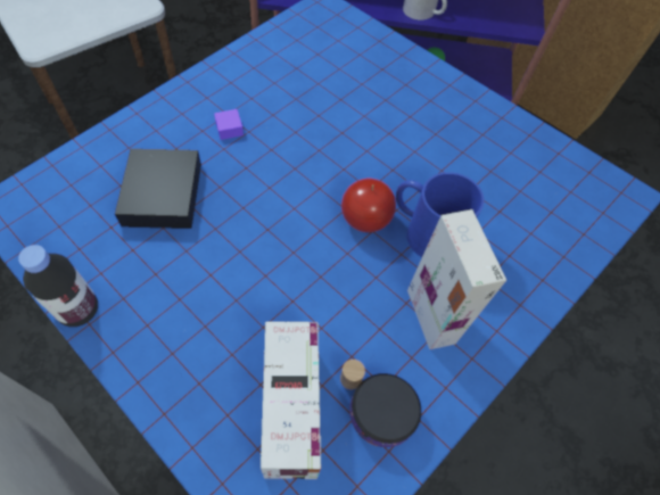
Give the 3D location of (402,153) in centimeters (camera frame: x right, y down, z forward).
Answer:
(12.0, -15.8, 87.8)

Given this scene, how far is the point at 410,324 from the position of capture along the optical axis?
0.715 meters

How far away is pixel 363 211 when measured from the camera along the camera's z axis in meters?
0.733

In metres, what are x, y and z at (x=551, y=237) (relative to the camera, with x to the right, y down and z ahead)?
(0.335, -0.015, 0.808)

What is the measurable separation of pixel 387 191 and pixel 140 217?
0.366 m

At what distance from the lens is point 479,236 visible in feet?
1.872

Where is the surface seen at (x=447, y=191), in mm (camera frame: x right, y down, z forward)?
(169, -80, 757)

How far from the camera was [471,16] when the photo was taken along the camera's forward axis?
1.523 meters

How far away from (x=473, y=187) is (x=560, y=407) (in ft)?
3.283

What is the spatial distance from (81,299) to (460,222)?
18.97 inches

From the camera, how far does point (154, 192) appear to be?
0.759 metres

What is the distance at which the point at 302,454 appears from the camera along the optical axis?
53.3 cm

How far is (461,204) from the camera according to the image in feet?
2.499

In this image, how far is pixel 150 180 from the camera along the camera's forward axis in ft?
2.529

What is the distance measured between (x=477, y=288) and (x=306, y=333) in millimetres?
200

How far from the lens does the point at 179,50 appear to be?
2119 millimetres

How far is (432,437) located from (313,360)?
18.7cm
